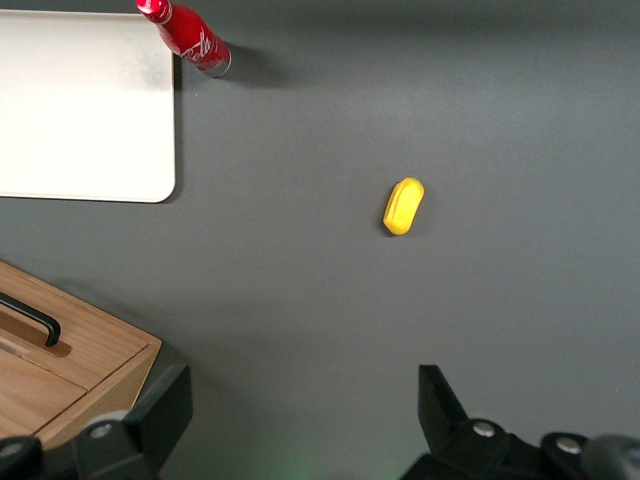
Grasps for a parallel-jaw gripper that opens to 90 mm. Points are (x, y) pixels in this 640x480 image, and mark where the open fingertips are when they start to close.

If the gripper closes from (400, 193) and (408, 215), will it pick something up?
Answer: No

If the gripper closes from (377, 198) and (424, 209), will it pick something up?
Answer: Yes

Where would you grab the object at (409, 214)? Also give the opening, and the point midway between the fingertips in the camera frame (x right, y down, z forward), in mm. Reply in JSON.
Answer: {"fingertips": [[381, 197], [419, 212]], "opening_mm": 57, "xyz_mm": [108, -50, 547]}

